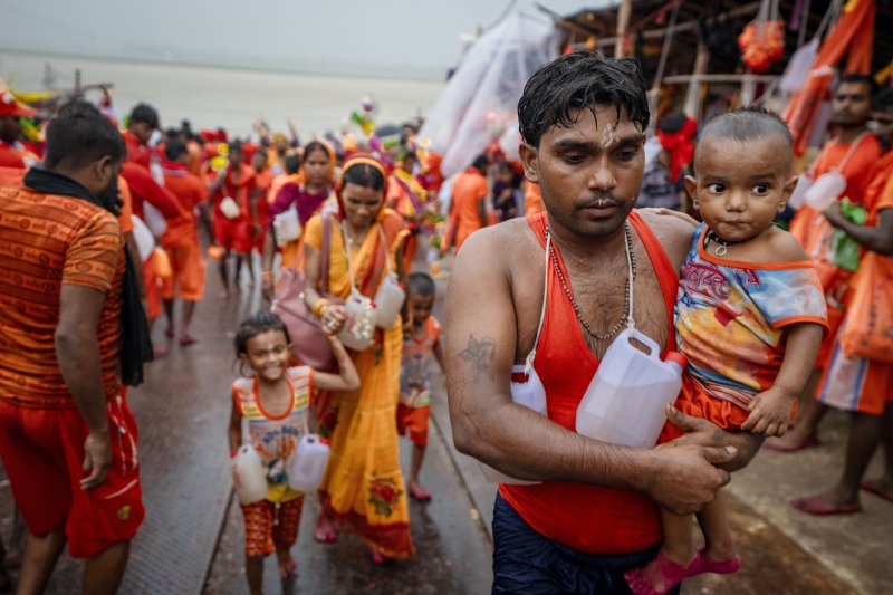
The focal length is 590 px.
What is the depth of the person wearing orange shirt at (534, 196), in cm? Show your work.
Endpoints: (526, 180), (533, 215)
Physical size ≈ 36.8 cm
Size in pixels = √((533 - 526)² + (215 - 180)²) = 36 px
Distance from the camera = focal length × physical size / size in pixels = 590 × 36.8 / 36 = 603.1 cm
